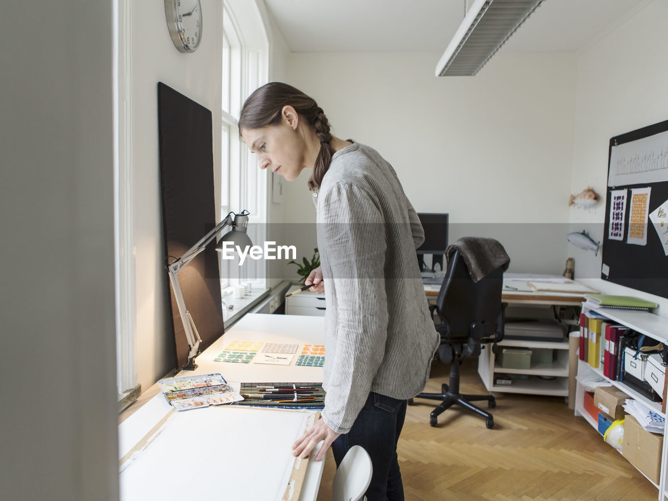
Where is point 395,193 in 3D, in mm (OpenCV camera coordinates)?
(156, -145, 1221)

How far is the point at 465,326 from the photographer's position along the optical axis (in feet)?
10.1

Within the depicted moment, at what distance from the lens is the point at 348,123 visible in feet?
14.9

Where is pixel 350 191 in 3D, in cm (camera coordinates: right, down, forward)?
(3, -13, 102)

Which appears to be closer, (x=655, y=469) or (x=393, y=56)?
(x=655, y=469)

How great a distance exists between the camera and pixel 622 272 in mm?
3390

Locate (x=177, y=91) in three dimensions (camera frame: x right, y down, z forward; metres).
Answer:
(-0.60, -0.60, 1.79)

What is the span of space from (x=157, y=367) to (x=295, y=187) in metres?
3.06

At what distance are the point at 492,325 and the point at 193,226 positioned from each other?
2064 millimetres

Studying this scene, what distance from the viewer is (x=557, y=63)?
14.4 feet

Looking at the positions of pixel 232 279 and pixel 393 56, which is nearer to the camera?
pixel 232 279

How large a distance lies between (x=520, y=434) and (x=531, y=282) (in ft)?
4.55

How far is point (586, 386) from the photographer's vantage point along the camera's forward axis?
3150 millimetres

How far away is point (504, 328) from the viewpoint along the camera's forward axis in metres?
3.51

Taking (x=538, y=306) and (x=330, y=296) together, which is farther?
(x=538, y=306)

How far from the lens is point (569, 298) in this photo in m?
3.40

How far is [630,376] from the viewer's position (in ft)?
8.99

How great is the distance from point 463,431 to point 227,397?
2027mm

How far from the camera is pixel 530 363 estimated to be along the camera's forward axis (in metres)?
3.50

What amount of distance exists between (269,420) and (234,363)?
0.52 m

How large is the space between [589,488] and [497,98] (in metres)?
3.27

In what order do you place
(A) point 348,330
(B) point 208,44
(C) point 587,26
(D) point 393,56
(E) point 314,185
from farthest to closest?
(D) point 393,56 > (C) point 587,26 > (B) point 208,44 > (E) point 314,185 > (A) point 348,330

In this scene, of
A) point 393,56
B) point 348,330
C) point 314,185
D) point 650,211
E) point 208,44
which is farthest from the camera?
point 393,56
